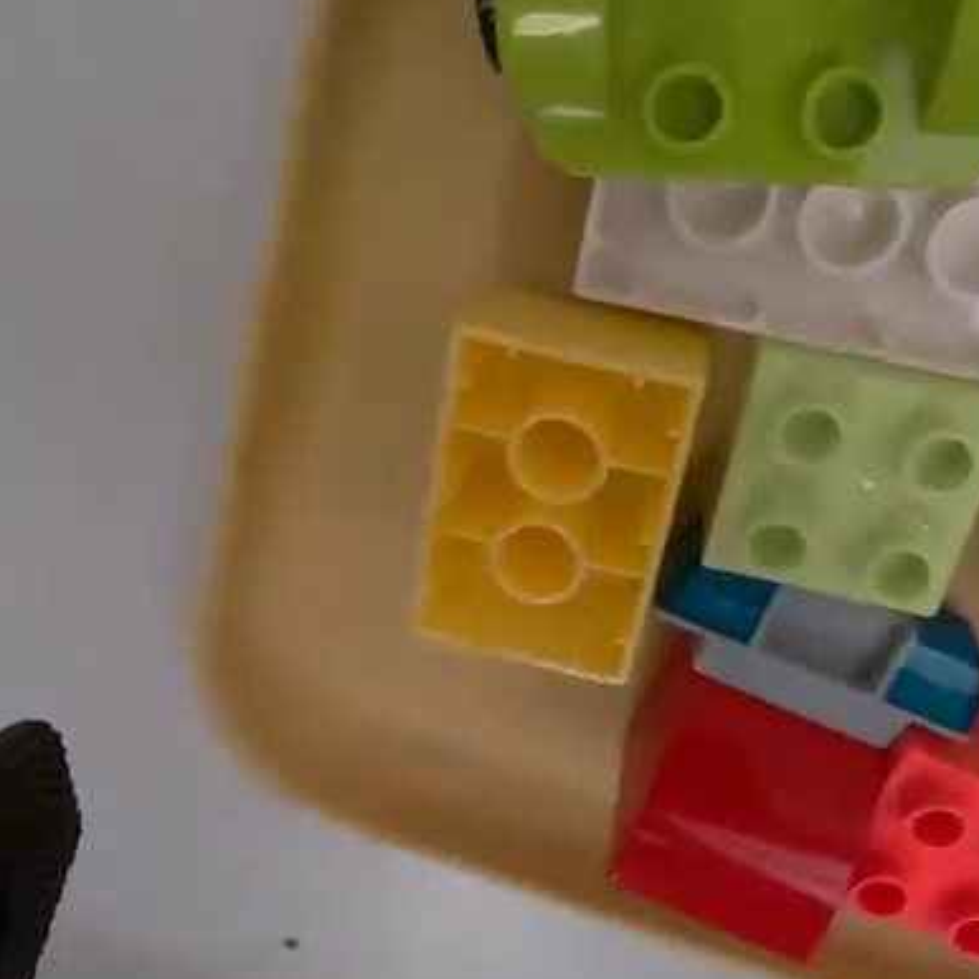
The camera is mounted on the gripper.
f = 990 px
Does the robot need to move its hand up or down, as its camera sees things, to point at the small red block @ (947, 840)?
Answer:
Down.
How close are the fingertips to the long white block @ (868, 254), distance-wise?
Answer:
Approx. 8 centimetres.
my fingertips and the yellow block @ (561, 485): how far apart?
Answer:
Approx. 5 centimetres.
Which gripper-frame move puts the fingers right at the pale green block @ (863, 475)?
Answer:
Right: 4 centimetres, up: 0 centimetres and forward: 5 centimetres.
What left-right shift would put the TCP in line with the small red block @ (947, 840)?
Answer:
Right: 6 centimetres.
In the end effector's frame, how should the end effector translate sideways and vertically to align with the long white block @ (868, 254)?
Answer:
Right: 4 centimetres and up: 3 centimetres.
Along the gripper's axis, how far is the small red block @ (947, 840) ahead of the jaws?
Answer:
Approx. 4 centimetres.
